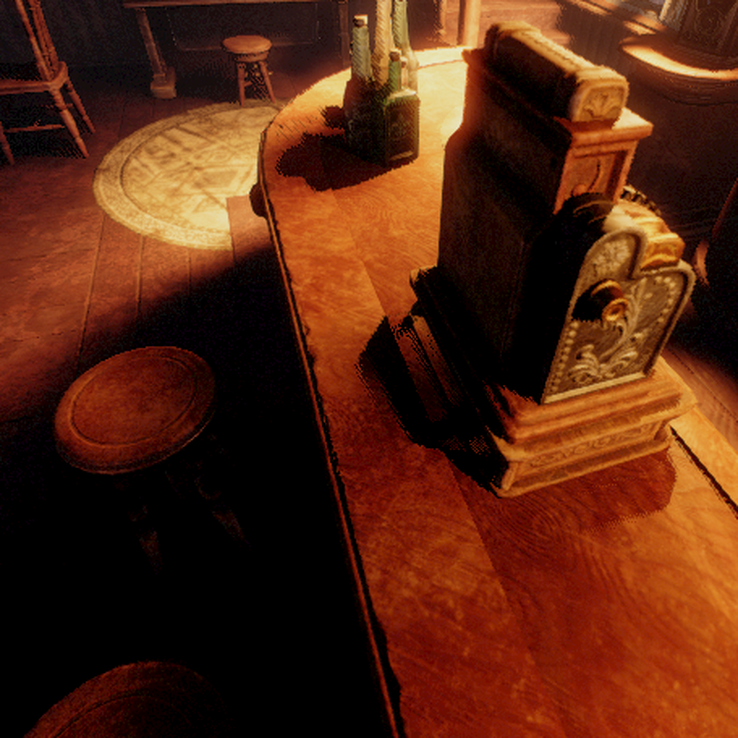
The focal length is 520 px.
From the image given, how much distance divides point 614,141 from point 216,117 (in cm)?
452

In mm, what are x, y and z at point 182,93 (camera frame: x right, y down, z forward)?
(-1694, -2563, 4825)

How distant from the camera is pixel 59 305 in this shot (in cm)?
282

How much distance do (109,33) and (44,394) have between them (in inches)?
177

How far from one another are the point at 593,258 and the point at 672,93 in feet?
8.65

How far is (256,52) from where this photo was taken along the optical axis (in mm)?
4225

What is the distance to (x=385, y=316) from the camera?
3.96 feet

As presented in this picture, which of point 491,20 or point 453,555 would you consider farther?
point 491,20

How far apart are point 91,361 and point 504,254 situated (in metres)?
2.31

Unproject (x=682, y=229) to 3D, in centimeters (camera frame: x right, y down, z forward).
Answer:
(193, -86, 292)

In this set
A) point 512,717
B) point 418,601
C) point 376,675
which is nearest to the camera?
point 512,717

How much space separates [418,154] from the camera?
1.72 m

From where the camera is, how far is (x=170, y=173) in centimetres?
372

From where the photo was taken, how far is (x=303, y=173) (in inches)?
65.6

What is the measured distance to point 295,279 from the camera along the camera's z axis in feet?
4.26

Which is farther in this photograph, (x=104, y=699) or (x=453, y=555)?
(x=104, y=699)

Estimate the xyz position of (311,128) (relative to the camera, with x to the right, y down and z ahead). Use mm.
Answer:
(-205, -903, 1908)

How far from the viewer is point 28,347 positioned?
8.59 feet

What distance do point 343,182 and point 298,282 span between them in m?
0.54

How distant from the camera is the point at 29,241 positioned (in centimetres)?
322

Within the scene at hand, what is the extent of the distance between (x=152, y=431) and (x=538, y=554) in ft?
3.21

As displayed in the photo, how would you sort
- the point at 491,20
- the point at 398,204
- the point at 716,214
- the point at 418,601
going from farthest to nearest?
the point at 491,20, the point at 716,214, the point at 398,204, the point at 418,601

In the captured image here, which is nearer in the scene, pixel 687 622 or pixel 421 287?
pixel 687 622
